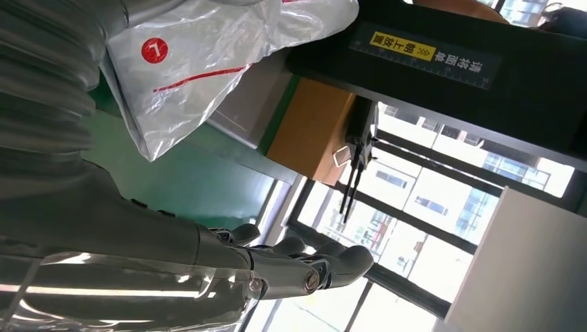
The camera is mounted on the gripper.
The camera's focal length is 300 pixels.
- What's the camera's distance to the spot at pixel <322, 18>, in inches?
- Around 14in.
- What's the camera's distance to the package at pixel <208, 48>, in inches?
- Around 10in.
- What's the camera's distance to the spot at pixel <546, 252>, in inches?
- Around 86in.
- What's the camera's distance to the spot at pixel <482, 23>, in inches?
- Around 16in.
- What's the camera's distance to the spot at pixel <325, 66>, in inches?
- Around 19in.
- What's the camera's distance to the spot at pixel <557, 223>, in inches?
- Around 87in.
